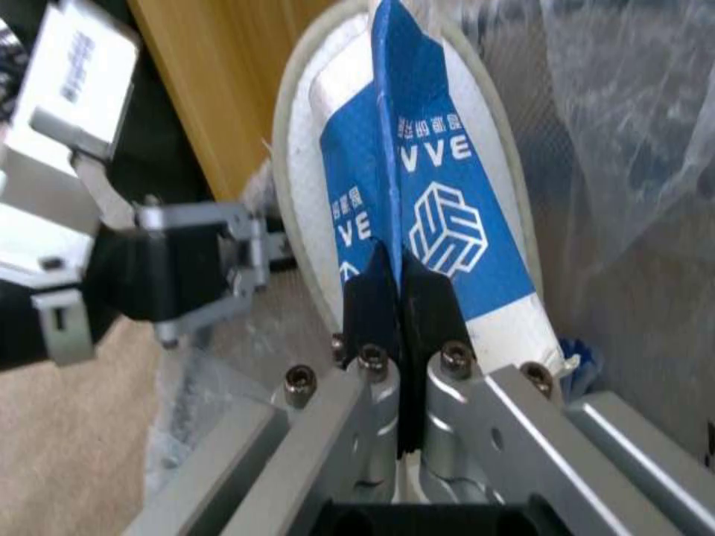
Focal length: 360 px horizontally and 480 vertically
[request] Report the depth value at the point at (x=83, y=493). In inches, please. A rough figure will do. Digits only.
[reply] 22
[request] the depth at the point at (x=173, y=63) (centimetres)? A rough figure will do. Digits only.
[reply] 41
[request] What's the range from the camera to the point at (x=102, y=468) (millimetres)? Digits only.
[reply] 579
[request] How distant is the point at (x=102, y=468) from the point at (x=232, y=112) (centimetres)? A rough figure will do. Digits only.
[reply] 48
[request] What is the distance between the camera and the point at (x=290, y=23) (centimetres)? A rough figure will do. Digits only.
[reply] 54
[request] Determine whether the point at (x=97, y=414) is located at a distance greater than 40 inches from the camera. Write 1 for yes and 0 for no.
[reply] 0
